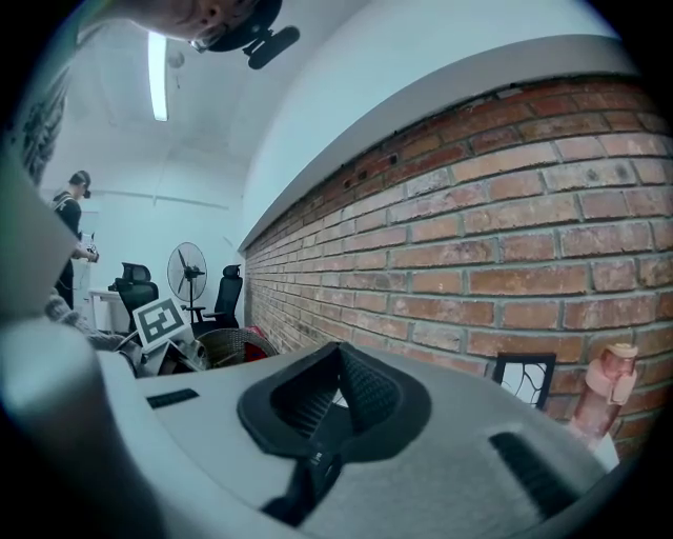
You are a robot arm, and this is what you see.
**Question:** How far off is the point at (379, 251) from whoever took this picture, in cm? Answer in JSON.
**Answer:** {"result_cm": 42.6}

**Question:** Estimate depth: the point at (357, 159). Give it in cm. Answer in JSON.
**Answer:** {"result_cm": 51.0}

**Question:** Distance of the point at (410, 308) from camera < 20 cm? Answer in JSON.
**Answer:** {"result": false}

